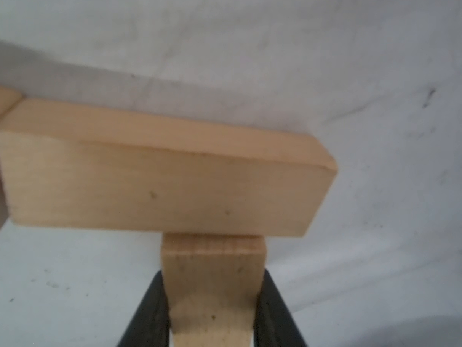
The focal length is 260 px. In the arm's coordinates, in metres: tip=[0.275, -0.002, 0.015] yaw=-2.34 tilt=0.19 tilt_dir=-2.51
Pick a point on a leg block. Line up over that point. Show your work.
Leg block: pixel (213, 305)
Going straight down, the gripper lands at: (214, 284)
Offset right in the image: about -0.003 m
Offset up in the image: about 0.011 m, ignoring height (the point only appears below the landing spot because of the viewpoint)
Image right, in the arm's axes = (cos(yaw), sin(yaw)) = (cos(-2.34), sin(-2.34)) = (-0.696, -0.718)
Image up, in the arm's axes = (-sin(yaw), cos(yaw)) = (0.718, -0.696)
Move = offset right * image right + offset up * image up = -0.003 * (-0.696, -0.718) + 0.011 * (0.718, -0.696) = (0.010, -0.006) m
New position = tip + move = (0.275, -0.002) + (0.010, -0.006) = (0.285, -0.008) m
Length of the move = sqrt(0.010^2 + (-0.006)^2) = 0.012 m
Already lined up (within 0.02 m)? 0.012 < 0.02, so yes
